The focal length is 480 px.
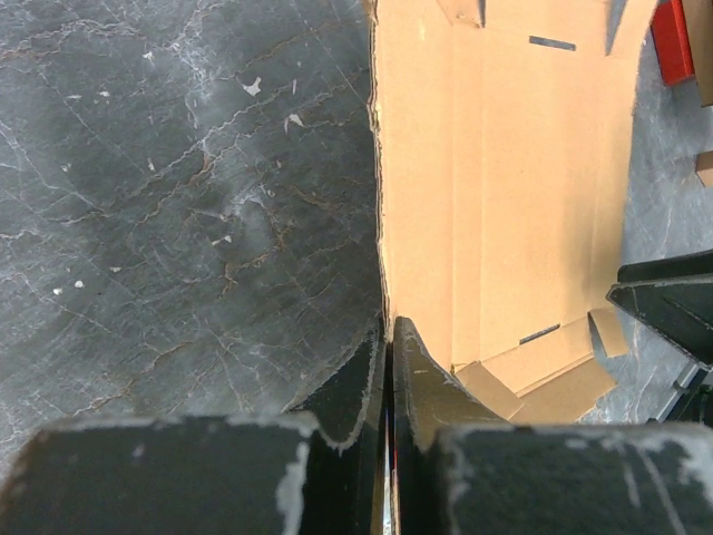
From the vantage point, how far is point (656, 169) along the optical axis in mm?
469

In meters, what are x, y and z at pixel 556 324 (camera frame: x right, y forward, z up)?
(0.147, 0.343, -0.042)

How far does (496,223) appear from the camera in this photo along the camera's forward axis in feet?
0.950

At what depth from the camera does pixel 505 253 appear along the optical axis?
0.299 m

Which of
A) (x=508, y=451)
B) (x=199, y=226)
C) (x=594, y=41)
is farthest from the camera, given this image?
(x=594, y=41)

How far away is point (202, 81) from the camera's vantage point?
0.224 meters

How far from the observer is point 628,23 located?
1.071ft

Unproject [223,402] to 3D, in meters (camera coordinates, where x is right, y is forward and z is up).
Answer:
(-0.058, 0.217, -0.060)

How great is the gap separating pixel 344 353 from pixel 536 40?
0.221 meters

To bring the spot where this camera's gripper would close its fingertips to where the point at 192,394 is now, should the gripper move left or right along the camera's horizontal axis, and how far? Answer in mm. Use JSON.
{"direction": "left", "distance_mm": 80}

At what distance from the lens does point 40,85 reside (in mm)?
191

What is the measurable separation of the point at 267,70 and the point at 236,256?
0.095 metres

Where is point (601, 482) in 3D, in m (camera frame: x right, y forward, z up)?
(0.016, 0.030, -0.014)

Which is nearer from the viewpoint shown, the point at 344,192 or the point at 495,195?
the point at 344,192

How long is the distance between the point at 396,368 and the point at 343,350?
0.151 metres

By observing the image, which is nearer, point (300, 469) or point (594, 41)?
point (300, 469)

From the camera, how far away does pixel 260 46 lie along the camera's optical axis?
241 millimetres

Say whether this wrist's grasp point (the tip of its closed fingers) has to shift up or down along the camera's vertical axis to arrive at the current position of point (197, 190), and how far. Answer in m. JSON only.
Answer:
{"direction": "up", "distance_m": 0.053}

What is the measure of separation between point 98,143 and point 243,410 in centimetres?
12.7

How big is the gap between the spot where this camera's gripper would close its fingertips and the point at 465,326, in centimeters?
15.0

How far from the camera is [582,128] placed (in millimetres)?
323

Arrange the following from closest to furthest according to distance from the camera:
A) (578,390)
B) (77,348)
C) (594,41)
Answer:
(77,348) < (594,41) < (578,390)

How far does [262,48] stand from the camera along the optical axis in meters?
0.242

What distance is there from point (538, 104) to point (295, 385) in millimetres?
223

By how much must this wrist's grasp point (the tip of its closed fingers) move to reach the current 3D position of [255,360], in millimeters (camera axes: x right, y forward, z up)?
(-57, 78, -24)

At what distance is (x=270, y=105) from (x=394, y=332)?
0.157 m
